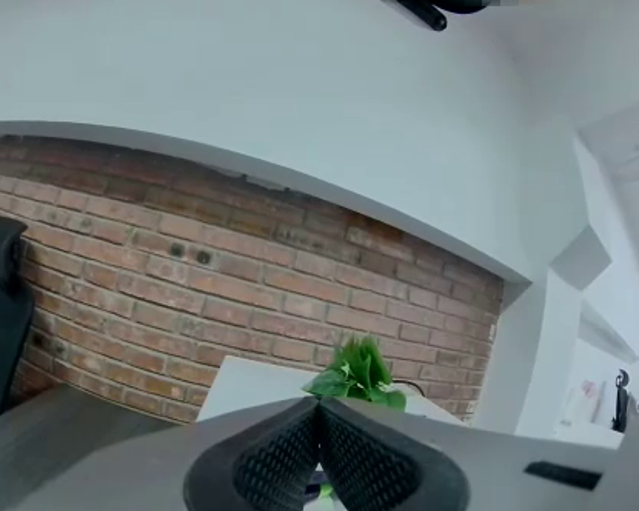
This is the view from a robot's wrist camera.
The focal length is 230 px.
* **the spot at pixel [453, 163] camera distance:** 62.5cm
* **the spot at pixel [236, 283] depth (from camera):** 55.4cm
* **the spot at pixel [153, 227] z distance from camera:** 52.0cm
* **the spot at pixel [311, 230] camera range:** 62.4cm
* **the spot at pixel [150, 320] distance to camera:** 48.3cm
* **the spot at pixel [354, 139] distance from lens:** 54.3cm
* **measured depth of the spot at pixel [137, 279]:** 49.2cm
